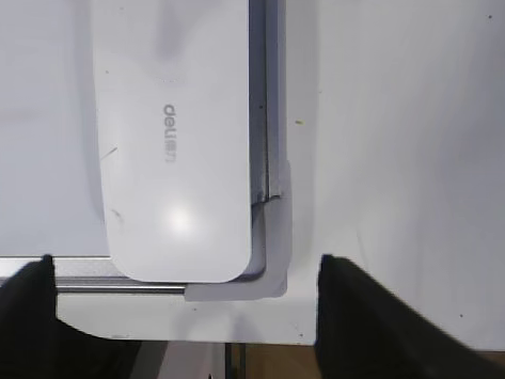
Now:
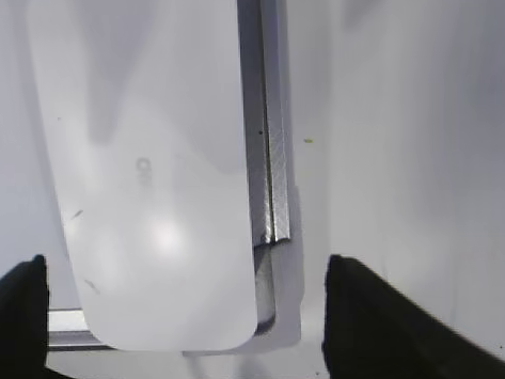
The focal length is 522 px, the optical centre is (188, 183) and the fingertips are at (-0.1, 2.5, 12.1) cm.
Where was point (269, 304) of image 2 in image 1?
[261, 258]
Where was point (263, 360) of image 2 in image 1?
[254, 317]
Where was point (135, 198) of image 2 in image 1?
[161, 149]
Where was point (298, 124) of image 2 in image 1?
[291, 106]
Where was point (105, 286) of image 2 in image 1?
[129, 218]
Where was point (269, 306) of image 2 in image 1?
[261, 260]
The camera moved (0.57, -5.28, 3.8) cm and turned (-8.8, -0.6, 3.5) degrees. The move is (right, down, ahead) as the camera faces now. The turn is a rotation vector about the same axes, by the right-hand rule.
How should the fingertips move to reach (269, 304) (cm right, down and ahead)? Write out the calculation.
Same point in image 1: (261, 258)
Lens distortion: small
Corrected for the turn = (261, 258) rotated by (8.8, 0.6, -3.5) degrees = (268, 173)
Disparity in y = 173 - 304 = -131 px
Pixels from centre = 173 - 183 = -10 px
Depth = (focal length * move down - pixels from centre * move ahead) / disparity = (522 * (-5.28) - (-10) * 3.8) / (-131) = (-2756.16 - (-38)) / (-131) = -2718.16 / (-131) = 20.7 cm
Right of the camera = (x - centre x) * depth / focal length = (269 - 188) * 20.7 / 522 = 3.2 cm
Down from the camera = (y - centre y) * depth / focal length = (304 - 183) * 20.7 / 522 = 4.8 cm
Offset = (right, down, depth) - fingertips = (3.2, 4.8, 20.7) - (-0.1, 2.5, 12.1) = (3.3, 2.3, 8.6) cm
Would closing now pinch that exact spot? no
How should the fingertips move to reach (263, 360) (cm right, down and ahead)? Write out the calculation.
Same point in image 1: (254, 317)
Lens distortion: small
Corrected for the turn = (254, 317) rotated by (8.8, 0.6, -3.5) degrees = (263, 230)
Disparity in y = 230 - 360 = -130 px
Pixels from centre = 230 - 183 = 47 px
Depth = (focal length * move down - pixels from centre * move ahead) / disparity = (522 * (-5.28) - 47 * 3.8) / (-130) = (-2756.16 - 178.6) / (-130) = -2934.76 / (-130) = 22.6 cm
Right of the camera = (x - centre x) * depth / focal length = (263 - 188) * 22.6 / 522 = 3.2 cm
Down from the camera = (y - centre y) * depth / focal length = (360 - 183) * 22.6 / 522 = 7.7 cm
Offset = (right, down, depth) - fingertips = (3.2, 7.7, 22.6) - (-0.1, 2.5, 12.1) = (3.3, 5.2, 10.5) cm
Would closing now pinch that exact spot? no
